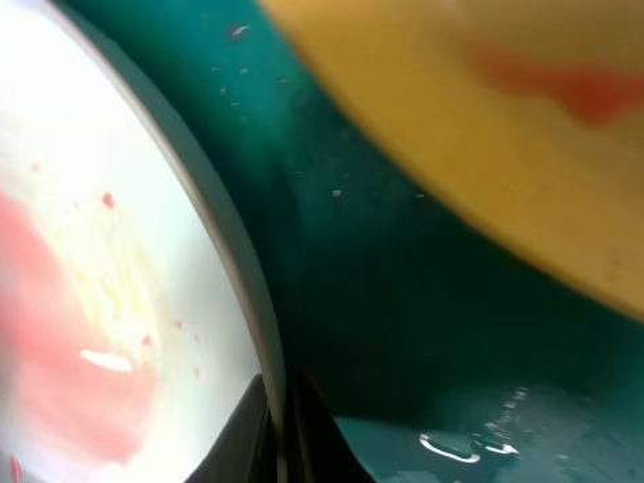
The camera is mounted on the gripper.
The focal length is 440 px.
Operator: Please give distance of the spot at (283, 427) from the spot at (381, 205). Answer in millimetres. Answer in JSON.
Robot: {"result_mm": 45}
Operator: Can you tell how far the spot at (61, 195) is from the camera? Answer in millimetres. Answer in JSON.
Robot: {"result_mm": 99}
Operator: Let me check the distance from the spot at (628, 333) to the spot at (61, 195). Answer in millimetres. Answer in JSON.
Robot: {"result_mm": 117}
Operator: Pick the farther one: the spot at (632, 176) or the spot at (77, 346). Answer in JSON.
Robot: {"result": "spot at (77, 346)"}
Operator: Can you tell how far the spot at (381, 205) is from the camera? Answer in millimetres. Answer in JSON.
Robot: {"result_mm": 80}
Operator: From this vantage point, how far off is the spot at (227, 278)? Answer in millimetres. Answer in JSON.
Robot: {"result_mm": 91}
